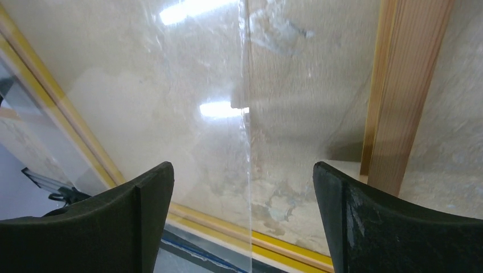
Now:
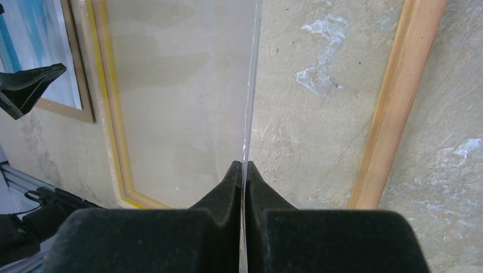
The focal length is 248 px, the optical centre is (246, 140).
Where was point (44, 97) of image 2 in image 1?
[9, 108]
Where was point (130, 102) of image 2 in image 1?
[79, 101]
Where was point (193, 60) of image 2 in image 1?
[110, 37]
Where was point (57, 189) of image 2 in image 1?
[73, 188]
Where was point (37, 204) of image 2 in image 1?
[64, 203]
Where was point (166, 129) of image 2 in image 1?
[126, 126]
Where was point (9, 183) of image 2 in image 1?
[40, 186]
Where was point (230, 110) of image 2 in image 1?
[178, 93]
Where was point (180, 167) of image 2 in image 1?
[158, 162]
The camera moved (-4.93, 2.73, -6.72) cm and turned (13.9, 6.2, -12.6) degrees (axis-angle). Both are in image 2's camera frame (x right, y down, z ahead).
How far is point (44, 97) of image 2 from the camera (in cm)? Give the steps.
In image 1: (9, 108)
Lens distortion: small
With the camera's turn undone = (9, 108) rotated by (-13.9, -6.2, 12.6) degrees = (-32, 109)
Parallax in x = -32 − 44 = -76 px
Pixels from centre = -32 − 246 = -278 px
Depth = (focal length × move right − pixels from centre × move ahead) ÷ parallax = (248 × (-4.93) − (-278) × (-6.72)) ÷ (-76) = (-1222.64 − 1868.16) ÷ (-76) = -3090.8 ÷ (-76) = 40.7 cm
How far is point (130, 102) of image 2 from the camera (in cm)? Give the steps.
In image 1: (79, 101)
Lens distortion: small
With the camera's turn undone = (79, 101) rotated by (-13.9, -6.2, 12.6) degrees = (49, 120)
Parallax in x = 49 − 130 = -81 px
Pixels from centre = 49 − 246 = -197 px
Depth = (focal length × move right − pixels from centre × move ahead) ÷ parallax = (248 × (-4.93) − (-197) × (-6.72)) ÷ (-81) = (-1222.64 − 1323.84) ÷ (-81) = -2546.48 ÷ (-81) = 31.4 cm
